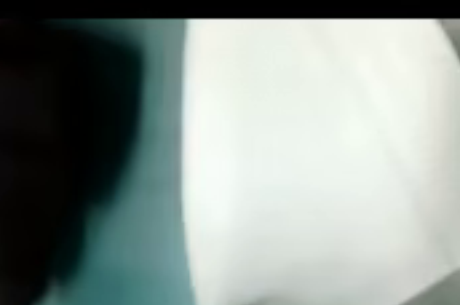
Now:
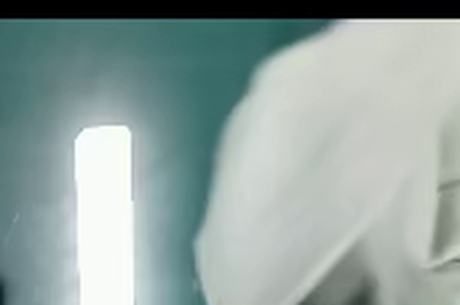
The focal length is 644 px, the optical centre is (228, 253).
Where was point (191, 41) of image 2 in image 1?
out of view
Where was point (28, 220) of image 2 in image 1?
out of view
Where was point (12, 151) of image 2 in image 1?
out of view
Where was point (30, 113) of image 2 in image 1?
out of view
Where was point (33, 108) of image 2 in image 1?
out of view
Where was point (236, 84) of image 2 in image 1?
out of view
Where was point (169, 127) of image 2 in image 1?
out of view
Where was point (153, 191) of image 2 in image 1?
out of view
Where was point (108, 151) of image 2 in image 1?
out of view
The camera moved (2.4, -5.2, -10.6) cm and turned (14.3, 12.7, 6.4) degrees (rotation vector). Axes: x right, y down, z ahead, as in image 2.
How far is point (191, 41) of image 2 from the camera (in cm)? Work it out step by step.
In image 1: out of view, so can't triangulate
Estimated depth ~ 36.7 cm
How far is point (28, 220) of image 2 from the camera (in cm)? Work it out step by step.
In image 1: out of view, so can't triangulate
Estimated depth ~ 38.1 cm
